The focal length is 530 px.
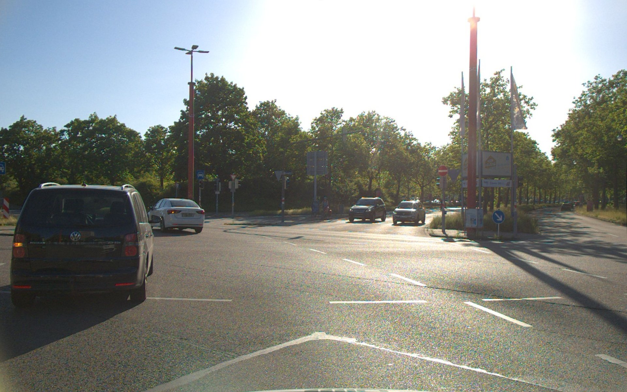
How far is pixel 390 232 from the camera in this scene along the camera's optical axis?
2519 cm

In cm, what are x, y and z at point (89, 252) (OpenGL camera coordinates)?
(-271, -67, -623)

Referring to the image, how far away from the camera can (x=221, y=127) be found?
5745 centimetres

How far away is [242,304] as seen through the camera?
7173 millimetres

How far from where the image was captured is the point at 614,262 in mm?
12840

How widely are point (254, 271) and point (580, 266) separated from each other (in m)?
7.38

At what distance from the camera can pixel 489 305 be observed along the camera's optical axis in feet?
23.6

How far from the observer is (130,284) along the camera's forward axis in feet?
21.0

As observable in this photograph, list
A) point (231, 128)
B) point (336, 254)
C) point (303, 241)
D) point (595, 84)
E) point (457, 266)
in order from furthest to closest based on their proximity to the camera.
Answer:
1. point (595, 84)
2. point (231, 128)
3. point (303, 241)
4. point (336, 254)
5. point (457, 266)

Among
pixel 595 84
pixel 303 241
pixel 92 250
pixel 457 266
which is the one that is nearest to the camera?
pixel 92 250

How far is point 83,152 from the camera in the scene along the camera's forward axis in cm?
6496

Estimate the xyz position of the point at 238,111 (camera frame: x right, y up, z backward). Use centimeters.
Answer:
(-865, 833, -5662)

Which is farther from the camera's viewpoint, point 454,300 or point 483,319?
point 454,300

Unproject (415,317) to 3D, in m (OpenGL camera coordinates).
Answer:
(1.20, -1.46, -6.49)

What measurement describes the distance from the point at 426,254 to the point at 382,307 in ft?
24.7

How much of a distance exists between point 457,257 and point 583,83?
5986 cm

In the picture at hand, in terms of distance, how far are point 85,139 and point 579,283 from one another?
6557cm

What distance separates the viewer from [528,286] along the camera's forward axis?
8792 millimetres

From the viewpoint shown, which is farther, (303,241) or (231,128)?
(231,128)

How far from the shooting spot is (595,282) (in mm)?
9374

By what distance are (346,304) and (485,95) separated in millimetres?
35680

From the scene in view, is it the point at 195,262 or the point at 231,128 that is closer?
the point at 195,262

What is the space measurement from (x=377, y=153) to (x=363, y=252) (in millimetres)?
57997
